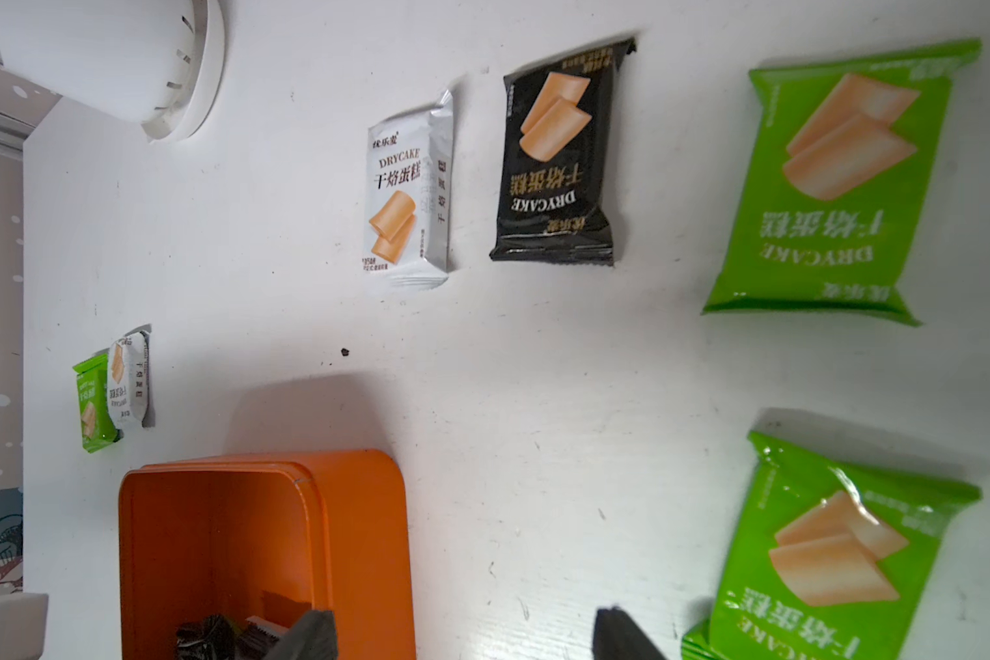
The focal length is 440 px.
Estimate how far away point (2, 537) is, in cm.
57.5
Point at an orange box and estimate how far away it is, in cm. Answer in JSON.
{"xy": [273, 536], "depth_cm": 28.2}
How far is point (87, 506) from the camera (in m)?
0.442
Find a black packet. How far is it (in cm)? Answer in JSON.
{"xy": [551, 219], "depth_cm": 17.4}
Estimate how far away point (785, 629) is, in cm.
13.3
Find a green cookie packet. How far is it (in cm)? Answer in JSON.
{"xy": [100, 433], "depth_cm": 39.7}
